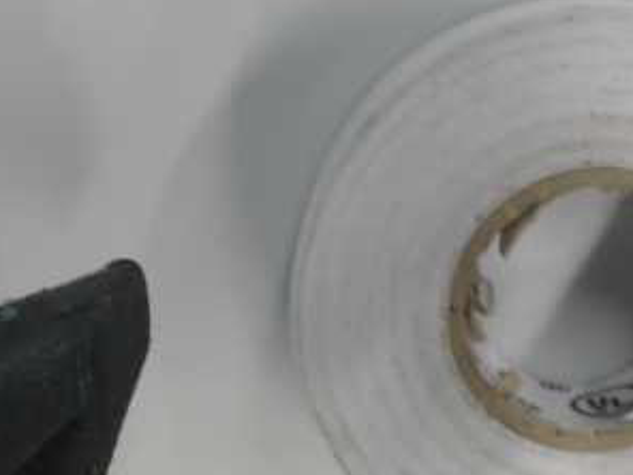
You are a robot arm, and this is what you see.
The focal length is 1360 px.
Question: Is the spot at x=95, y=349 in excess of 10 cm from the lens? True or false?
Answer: true

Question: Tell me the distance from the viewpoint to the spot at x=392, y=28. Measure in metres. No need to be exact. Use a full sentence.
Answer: The estimated depth of the spot at x=392, y=28 from the camera is 0.17 m.

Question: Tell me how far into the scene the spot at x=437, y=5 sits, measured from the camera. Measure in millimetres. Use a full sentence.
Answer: Relative to the camera, the spot at x=437, y=5 sits at a depth of 172 mm.

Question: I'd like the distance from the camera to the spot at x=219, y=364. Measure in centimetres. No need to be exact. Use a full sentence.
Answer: From the lens, the spot at x=219, y=364 is about 18 cm away.

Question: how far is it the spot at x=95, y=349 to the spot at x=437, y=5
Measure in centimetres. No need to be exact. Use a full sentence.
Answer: distance from the spot at x=95, y=349 to the spot at x=437, y=5 is roughly 7 cm

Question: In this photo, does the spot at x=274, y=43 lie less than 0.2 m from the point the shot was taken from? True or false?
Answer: true

